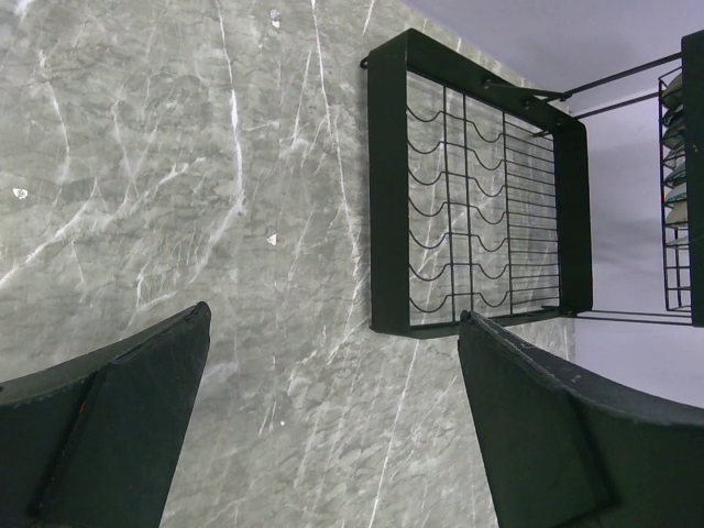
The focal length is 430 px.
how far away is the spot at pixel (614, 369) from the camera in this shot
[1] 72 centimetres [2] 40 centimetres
[1]
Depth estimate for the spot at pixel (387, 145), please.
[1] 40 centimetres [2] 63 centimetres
[1]
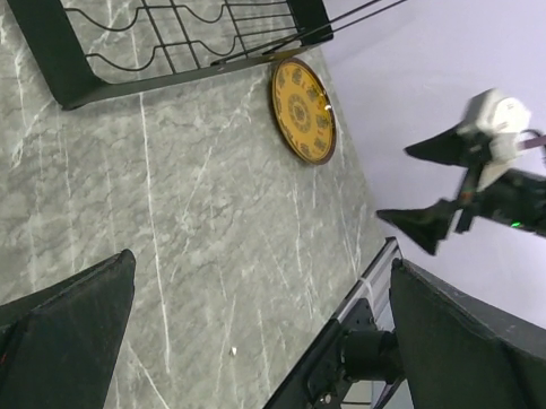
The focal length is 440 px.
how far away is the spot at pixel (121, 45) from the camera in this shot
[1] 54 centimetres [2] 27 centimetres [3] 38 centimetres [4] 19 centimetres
[3]
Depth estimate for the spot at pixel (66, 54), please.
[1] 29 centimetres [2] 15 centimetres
[1]
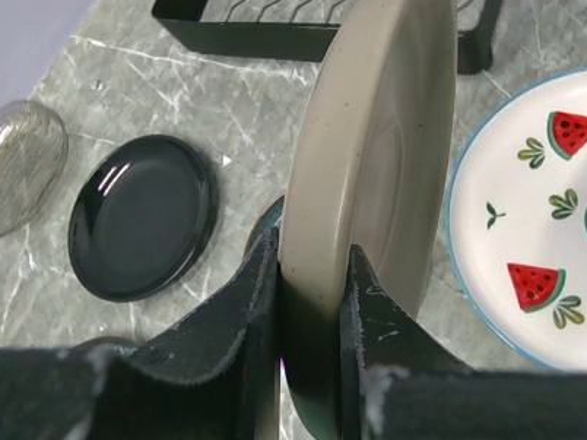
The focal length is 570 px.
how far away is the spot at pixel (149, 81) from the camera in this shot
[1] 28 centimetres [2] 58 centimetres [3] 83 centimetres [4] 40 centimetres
[2]
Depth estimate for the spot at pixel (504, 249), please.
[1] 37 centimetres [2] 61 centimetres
[1]
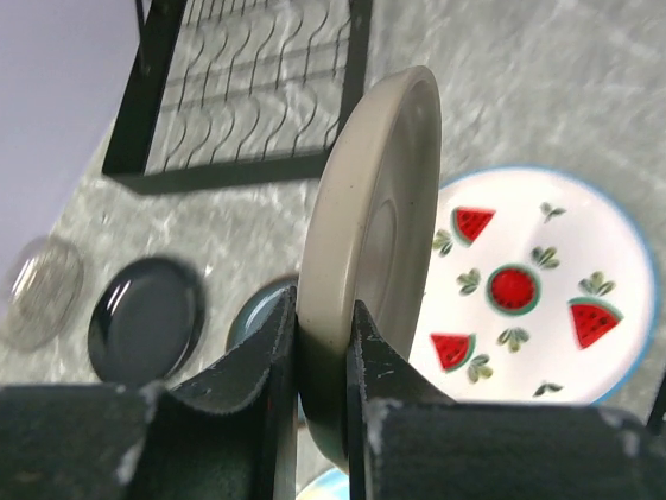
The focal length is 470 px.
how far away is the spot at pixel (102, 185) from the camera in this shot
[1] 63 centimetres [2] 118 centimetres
[1]
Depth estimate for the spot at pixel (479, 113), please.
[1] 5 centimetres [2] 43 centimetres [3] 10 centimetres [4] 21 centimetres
[2]
